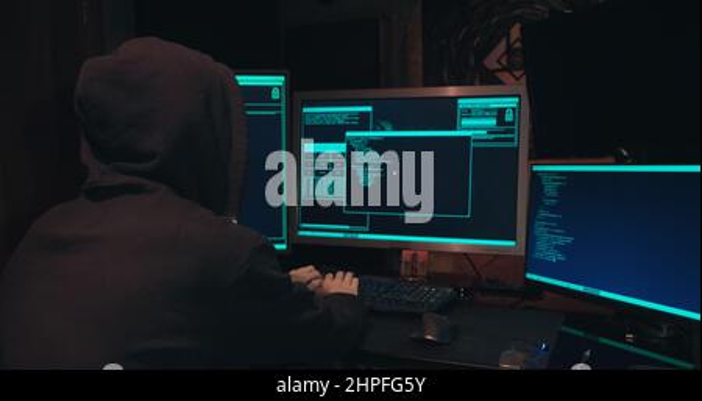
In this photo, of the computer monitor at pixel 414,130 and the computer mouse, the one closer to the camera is the computer mouse.
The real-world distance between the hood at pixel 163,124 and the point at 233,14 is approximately 0.87 m.
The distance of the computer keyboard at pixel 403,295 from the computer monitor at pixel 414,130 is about 0.42 m.
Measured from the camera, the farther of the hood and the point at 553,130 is the point at 553,130.
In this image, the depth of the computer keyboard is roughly 1.92 m.
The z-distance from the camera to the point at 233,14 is 2.38 m.
